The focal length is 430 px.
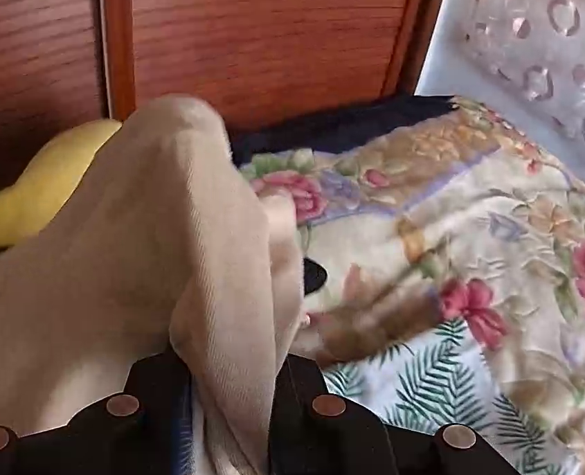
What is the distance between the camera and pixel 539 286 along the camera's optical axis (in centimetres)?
67.6

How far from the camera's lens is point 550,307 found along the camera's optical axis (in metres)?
0.648

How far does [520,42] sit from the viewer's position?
145.8cm

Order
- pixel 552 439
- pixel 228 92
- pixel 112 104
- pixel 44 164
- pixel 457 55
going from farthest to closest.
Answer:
1. pixel 457 55
2. pixel 228 92
3. pixel 112 104
4. pixel 552 439
5. pixel 44 164

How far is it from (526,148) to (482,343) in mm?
620

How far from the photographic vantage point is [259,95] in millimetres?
878

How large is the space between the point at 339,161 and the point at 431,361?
0.378m

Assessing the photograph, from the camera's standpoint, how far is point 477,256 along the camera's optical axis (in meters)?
0.690

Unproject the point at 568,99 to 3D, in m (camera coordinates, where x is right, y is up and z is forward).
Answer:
(1.117, 0.511, 1.378)

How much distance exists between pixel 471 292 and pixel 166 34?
663 mm

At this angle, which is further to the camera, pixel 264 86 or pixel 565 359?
pixel 264 86

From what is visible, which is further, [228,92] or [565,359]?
[228,92]

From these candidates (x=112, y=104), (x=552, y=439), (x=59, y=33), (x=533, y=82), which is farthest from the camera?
(x=533, y=82)

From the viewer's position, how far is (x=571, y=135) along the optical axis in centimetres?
141.7

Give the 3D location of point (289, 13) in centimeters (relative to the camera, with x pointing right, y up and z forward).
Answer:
(0.7, 44.0, 76.8)

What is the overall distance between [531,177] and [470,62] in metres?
1.065

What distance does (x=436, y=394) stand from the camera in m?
0.469

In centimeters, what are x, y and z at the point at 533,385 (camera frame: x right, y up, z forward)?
(36.1, -21.6, 53.2)

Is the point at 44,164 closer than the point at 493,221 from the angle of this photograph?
Yes

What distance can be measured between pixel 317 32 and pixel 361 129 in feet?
0.770

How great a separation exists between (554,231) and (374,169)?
432mm

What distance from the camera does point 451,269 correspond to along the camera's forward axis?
655mm

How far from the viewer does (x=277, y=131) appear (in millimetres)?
742
